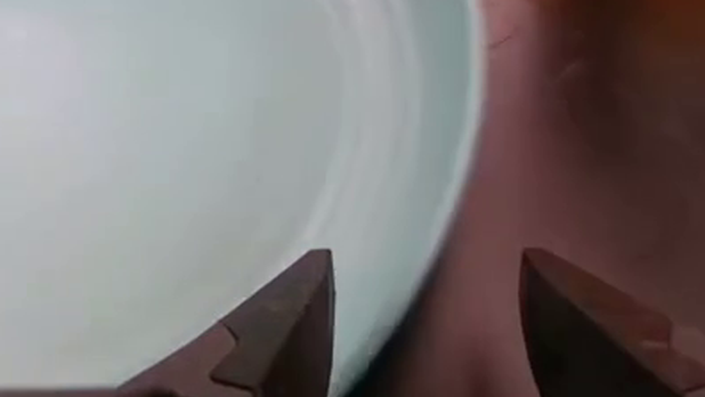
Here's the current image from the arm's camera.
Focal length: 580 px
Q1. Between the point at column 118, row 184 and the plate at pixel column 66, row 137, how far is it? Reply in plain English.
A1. Best guess: 2.2 centimetres.

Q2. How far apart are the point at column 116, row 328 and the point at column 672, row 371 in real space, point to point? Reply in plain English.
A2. Looks like 11.2 centimetres.

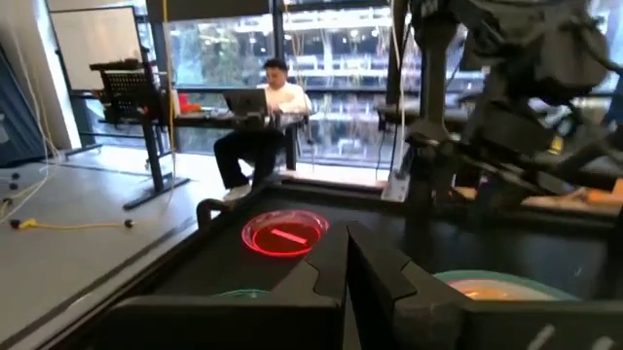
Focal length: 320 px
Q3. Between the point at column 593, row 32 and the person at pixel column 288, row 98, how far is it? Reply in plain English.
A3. Best guess: 227.0 centimetres.

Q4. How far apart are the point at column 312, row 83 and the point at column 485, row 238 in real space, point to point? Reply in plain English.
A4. Looks like 270.0 centimetres.

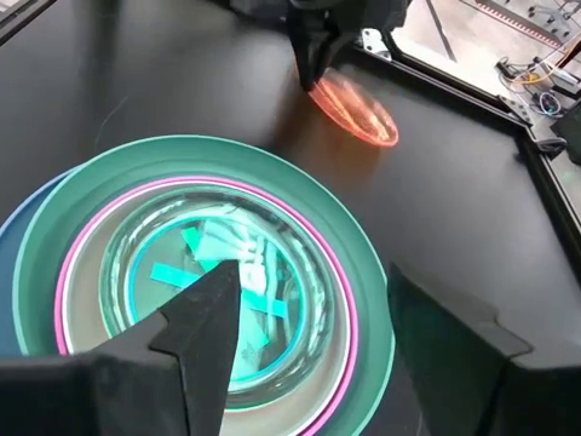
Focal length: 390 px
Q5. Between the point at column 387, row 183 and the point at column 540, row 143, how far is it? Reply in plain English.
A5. Best guess: 37.0 centimetres.

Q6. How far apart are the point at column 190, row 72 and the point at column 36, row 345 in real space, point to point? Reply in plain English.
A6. Looks like 34.0 centimetres.

